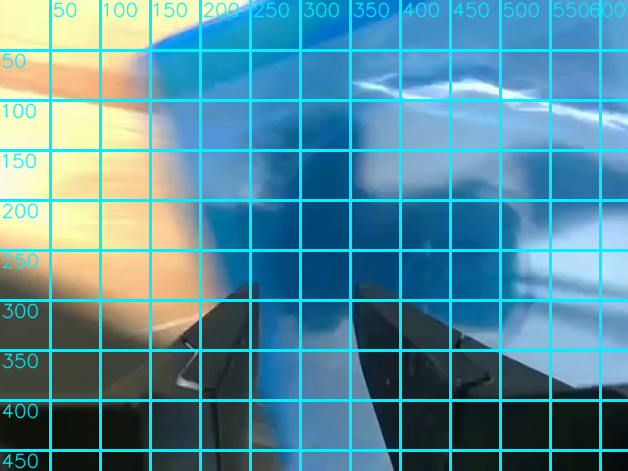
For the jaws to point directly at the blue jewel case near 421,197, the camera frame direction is up.
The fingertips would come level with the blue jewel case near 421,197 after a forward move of 3.5 centimeters.
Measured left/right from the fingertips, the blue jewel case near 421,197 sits 3.5 centimeters to the right.
